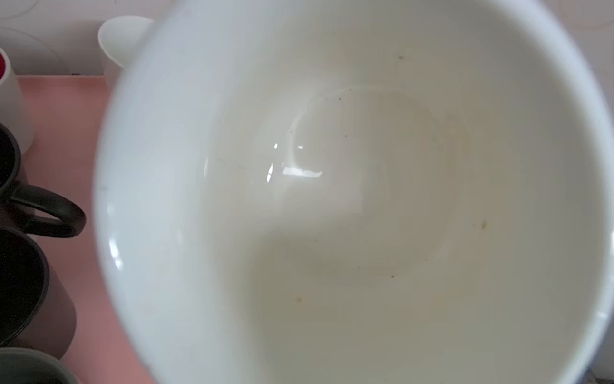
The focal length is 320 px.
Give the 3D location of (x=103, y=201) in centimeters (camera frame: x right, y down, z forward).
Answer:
(-3.3, 0.2, 5.5)

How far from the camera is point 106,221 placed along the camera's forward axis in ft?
0.181

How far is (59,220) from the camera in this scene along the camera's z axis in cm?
26.2

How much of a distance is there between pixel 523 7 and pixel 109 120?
6.4 cm

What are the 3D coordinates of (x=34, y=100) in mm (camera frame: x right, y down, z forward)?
(-289, -90, 371)

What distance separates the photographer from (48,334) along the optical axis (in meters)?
0.225

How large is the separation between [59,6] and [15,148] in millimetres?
226

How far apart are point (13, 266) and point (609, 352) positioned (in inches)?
32.42

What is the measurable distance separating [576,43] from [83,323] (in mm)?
715

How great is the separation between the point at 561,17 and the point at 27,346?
2.371ft

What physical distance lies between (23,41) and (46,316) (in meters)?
0.329

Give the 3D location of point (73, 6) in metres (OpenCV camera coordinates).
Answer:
(-0.259, -0.192, 0.391)

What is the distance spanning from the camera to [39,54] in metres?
0.410

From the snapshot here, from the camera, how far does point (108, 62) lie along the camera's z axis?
12.37 inches

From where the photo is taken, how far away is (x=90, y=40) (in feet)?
1.396

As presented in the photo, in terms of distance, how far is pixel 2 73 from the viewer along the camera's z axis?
316 mm

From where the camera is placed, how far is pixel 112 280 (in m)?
0.055

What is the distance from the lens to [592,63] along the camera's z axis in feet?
1.519
